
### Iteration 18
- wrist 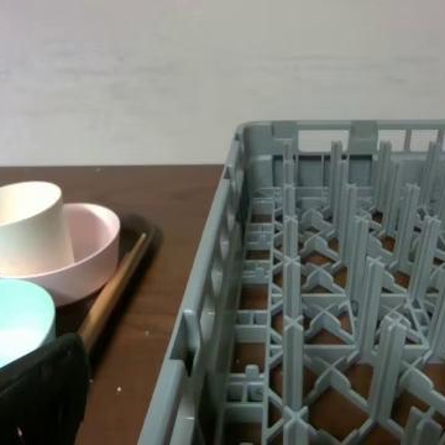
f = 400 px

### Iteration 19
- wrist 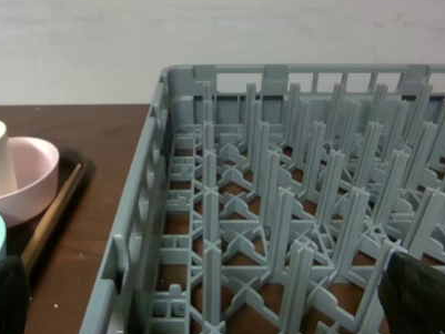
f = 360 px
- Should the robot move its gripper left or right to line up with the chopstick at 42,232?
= left
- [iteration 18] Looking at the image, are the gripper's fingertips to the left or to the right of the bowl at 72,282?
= right
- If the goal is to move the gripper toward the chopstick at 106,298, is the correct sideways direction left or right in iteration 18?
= left
